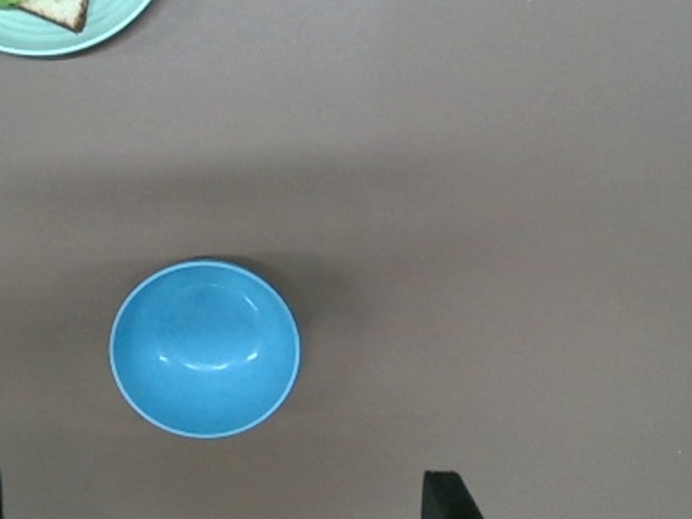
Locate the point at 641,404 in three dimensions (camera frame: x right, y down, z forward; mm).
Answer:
(238, 117, 618)

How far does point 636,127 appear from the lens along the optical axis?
0.54 m

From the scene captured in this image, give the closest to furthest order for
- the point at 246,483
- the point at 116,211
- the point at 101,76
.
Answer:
the point at 101,76 → the point at 116,211 → the point at 246,483

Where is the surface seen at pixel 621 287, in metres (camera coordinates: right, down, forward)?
(0.212, 0.020, 0.582)

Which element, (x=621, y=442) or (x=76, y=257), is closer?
(x=76, y=257)

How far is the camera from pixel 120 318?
49.3 centimetres

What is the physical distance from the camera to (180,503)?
1.944ft

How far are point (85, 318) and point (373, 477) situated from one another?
0.887 ft

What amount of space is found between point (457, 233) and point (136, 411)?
0.946ft

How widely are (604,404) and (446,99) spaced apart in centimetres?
28.6

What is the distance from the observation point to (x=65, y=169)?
19.48 inches

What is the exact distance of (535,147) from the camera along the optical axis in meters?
0.54

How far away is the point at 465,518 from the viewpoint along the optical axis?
0.13 m

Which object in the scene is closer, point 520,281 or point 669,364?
point 520,281

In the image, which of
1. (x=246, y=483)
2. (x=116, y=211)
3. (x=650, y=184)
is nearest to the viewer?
(x=116, y=211)

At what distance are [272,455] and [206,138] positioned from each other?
0.27 metres

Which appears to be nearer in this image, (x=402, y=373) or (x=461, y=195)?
(x=461, y=195)

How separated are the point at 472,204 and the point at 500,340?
0.11 metres

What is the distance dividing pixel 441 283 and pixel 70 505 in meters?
0.35

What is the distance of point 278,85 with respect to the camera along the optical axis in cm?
49.7

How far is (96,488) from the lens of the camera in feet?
1.90

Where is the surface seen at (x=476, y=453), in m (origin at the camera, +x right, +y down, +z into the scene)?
(0.105, 0.160, 0.612)

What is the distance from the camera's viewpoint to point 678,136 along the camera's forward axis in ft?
1.80
